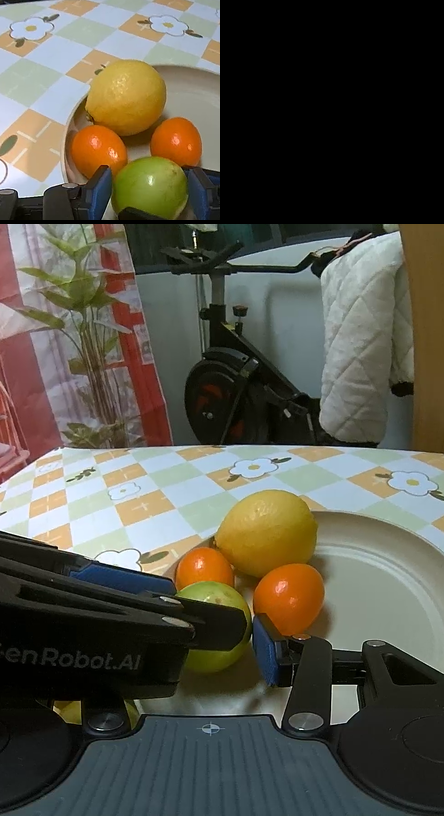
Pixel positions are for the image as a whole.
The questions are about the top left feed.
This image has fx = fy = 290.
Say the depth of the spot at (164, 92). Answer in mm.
216 millimetres
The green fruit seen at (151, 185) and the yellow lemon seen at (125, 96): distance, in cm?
7.3 centimetres
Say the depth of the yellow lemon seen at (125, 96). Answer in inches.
7.9 inches
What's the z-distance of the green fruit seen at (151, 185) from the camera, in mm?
148 millimetres
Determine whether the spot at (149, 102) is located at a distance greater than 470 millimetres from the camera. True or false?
false
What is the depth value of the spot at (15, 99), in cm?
25.8 centimetres
